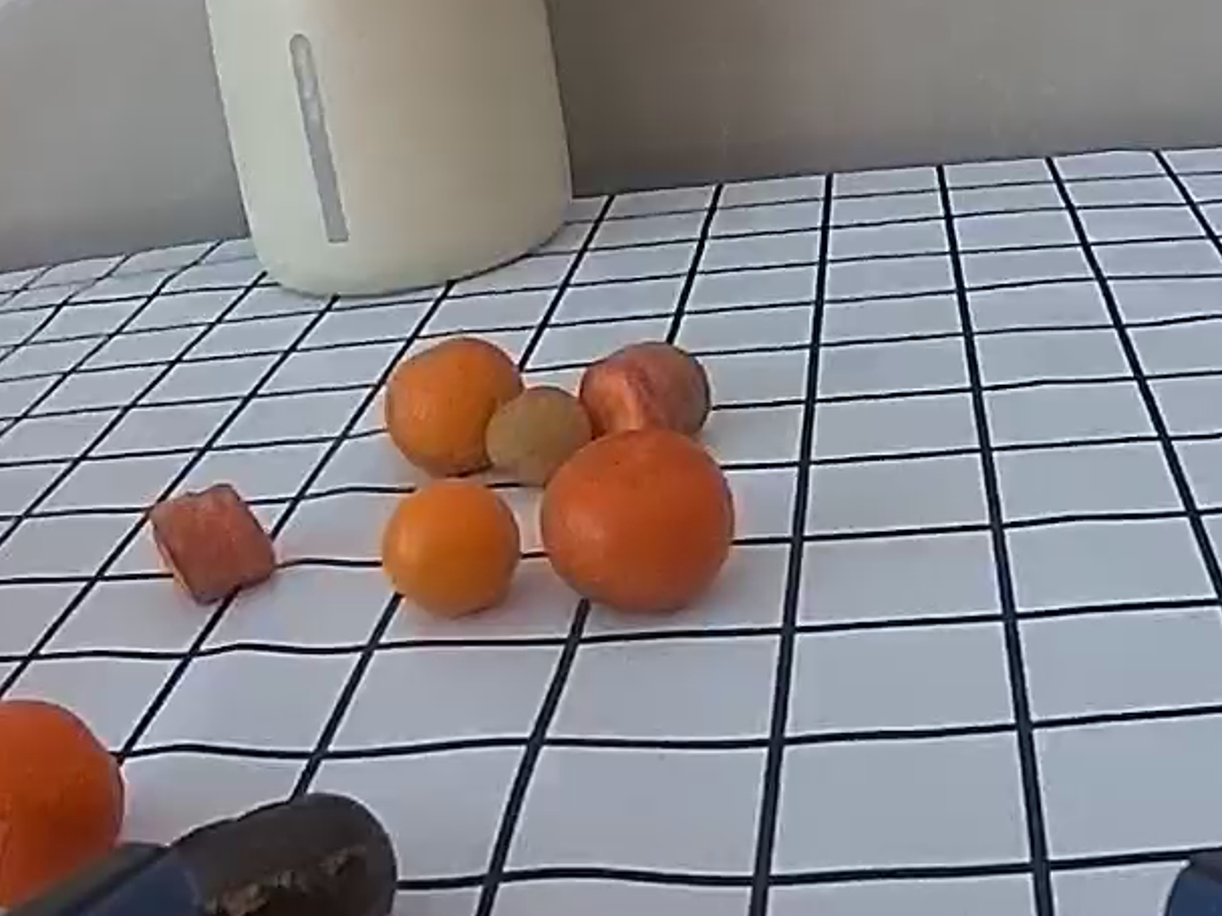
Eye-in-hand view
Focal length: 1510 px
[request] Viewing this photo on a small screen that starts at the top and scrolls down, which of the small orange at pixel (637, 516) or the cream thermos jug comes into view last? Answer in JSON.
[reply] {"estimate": "the small orange"}
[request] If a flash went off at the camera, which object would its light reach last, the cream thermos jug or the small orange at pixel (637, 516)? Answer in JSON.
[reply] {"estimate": "the cream thermos jug"}
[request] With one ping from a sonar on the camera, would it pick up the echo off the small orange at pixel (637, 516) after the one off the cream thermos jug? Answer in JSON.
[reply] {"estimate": "no"}
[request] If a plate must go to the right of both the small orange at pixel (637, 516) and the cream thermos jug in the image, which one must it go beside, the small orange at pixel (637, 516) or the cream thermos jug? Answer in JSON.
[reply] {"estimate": "the small orange"}
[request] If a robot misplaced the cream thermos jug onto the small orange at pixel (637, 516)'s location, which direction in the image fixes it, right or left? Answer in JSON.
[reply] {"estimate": "left"}
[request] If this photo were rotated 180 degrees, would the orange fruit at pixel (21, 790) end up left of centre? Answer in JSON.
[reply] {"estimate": "no"}
